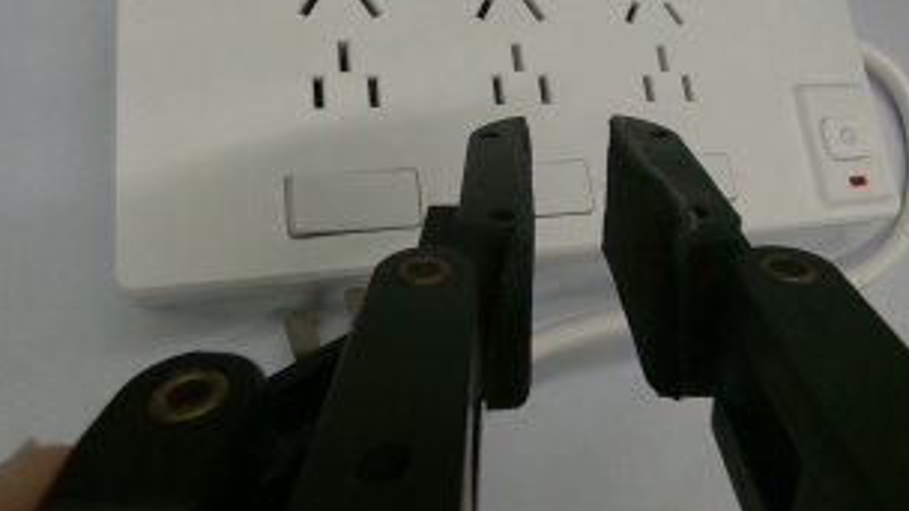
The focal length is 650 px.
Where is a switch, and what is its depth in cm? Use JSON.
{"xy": [339, 204], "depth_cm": 14.2}
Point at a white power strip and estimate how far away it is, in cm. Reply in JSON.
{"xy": [324, 52], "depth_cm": 15.1}
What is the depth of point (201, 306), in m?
0.15
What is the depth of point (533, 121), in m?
0.16
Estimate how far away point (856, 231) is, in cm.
22.1
